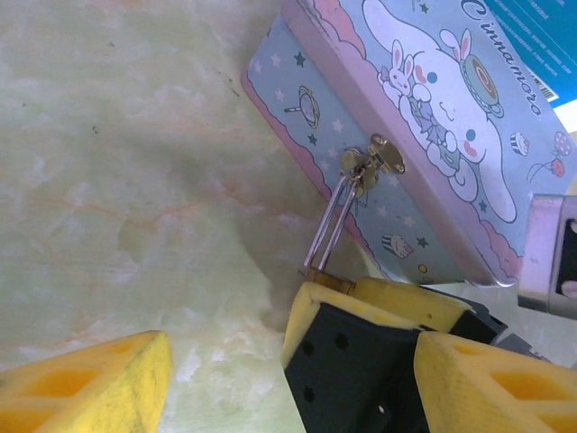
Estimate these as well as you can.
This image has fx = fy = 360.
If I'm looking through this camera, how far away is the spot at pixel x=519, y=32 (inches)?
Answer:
10 inches.
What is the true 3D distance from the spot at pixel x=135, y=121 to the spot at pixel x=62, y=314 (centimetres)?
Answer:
10 centimetres.
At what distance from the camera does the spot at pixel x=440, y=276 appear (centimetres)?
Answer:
19 centimetres.
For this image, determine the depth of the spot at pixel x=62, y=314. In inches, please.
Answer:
6 inches.
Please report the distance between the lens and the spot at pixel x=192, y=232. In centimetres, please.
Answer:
18 centimetres.
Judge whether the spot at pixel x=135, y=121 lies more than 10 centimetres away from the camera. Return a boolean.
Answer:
True
